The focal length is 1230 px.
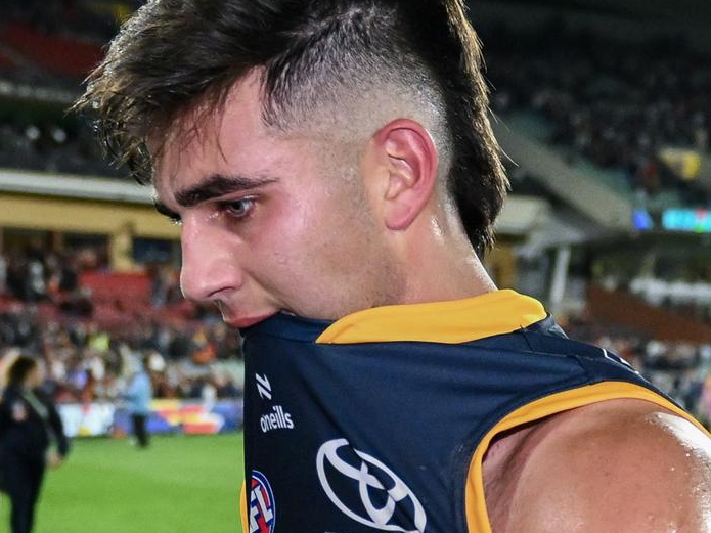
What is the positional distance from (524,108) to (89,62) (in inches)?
716

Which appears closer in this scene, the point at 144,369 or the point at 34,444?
the point at 34,444

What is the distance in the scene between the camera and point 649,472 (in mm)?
1177

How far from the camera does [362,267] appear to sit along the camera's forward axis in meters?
1.42

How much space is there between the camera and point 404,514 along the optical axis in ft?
4.29

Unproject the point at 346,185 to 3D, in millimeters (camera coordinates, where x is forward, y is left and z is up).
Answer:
(1401, 10, 92)

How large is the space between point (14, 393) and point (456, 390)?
10.4m

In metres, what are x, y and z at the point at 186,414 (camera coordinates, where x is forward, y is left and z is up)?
(26.95, 3.66, -3.22)

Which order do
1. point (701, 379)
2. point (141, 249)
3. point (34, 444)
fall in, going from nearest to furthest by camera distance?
point (34, 444)
point (701, 379)
point (141, 249)

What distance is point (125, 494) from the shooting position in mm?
15443

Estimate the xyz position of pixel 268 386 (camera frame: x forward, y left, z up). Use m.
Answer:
(1.48, 0.10, -0.14)

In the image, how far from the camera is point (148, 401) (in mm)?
23323

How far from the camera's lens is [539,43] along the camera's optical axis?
57.1m

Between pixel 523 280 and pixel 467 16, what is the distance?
46.5m

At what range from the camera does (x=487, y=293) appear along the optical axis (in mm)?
1483

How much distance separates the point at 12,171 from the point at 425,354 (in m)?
38.5

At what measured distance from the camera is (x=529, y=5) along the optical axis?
193ft

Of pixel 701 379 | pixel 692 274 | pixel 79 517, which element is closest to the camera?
pixel 79 517

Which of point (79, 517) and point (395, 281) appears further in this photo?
point (79, 517)

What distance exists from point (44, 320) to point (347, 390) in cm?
2938

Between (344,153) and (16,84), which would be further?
(16,84)

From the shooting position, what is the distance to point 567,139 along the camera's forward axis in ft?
164

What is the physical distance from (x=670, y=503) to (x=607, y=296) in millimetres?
47036
